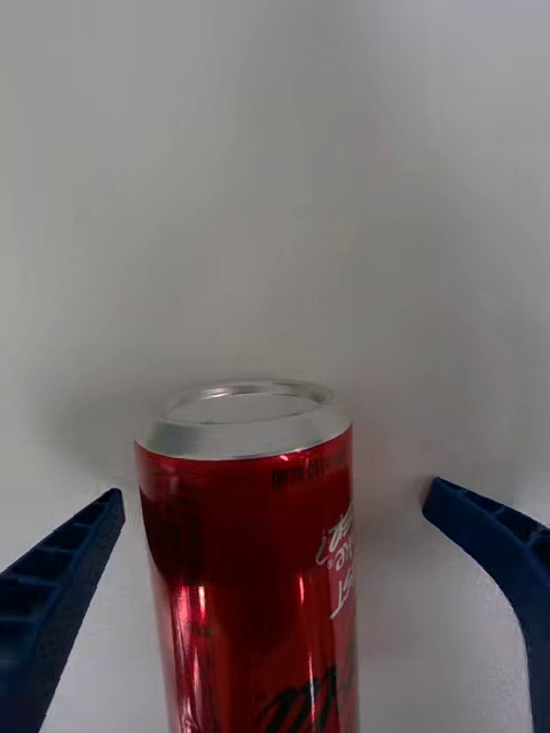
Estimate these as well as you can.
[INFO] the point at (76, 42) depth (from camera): 13 centimetres
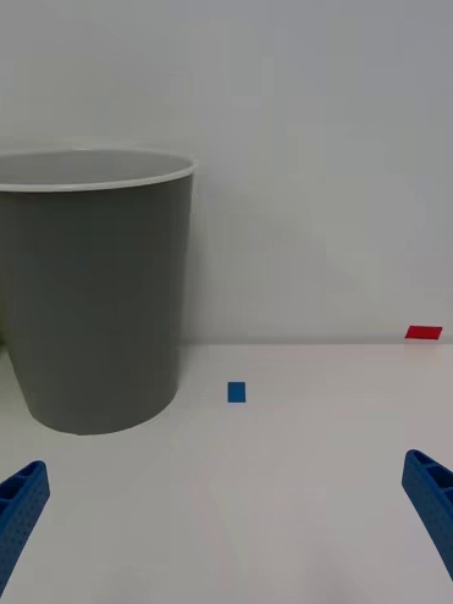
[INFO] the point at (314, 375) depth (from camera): 54 centimetres
